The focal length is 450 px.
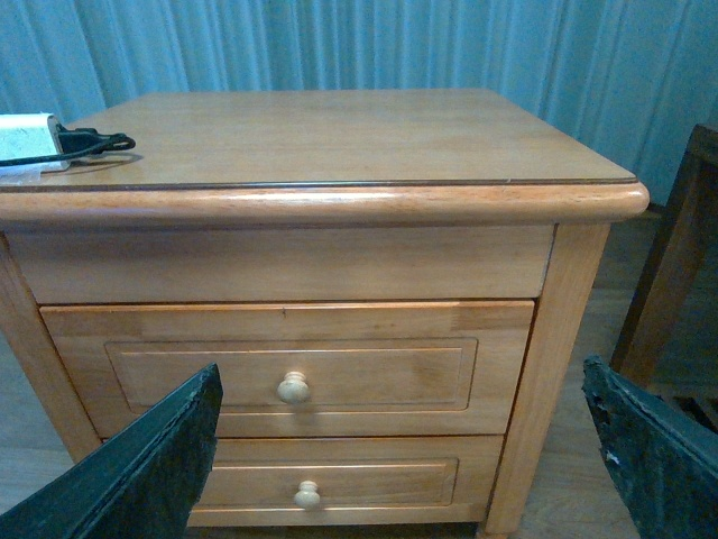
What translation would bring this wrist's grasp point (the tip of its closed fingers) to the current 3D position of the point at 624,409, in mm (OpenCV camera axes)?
(43, 3, -15)

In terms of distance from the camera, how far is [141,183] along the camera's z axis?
0.280m

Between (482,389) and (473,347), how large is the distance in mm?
47

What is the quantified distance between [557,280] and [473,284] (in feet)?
0.196

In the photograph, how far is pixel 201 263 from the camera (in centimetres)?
30.3

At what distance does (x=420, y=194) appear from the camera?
0.897 feet

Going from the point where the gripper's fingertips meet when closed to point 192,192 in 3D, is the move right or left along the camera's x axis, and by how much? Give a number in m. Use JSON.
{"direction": "left", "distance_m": 0.111}

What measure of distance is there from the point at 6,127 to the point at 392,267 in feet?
0.855

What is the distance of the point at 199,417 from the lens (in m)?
0.087

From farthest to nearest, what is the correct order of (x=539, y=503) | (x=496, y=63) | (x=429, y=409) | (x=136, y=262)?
(x=496, y=63) → (x=539, y=503) → (x=429, y=409) → (x=136, y=262)

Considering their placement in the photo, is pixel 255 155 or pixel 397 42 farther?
pixel 397 42

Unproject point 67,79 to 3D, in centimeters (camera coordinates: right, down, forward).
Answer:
(-71.0, -47.7, 107.7)

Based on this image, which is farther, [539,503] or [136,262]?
[539,503]

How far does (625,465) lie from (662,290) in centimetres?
56.5

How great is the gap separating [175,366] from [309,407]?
0.115 m

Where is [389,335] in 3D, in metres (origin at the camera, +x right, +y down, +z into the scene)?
(0.023, 0.046, 0.343)

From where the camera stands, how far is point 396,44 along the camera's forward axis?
1032mm

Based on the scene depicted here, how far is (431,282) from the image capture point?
0.313 meters

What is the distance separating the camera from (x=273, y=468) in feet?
1.402

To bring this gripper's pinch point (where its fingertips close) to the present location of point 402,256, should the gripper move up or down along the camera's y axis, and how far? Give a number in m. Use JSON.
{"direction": "up", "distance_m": 0.035}

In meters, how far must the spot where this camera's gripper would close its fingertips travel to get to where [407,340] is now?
0.249

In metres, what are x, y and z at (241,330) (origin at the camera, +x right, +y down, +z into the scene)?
(-0.090, 0.042, 0.340)

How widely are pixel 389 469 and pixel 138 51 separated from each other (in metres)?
1.114

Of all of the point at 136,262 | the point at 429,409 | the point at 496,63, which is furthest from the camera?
the point at 496,63

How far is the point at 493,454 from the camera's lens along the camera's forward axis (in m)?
0.420

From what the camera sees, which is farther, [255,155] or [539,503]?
[539,503]

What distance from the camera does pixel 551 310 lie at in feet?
1.083
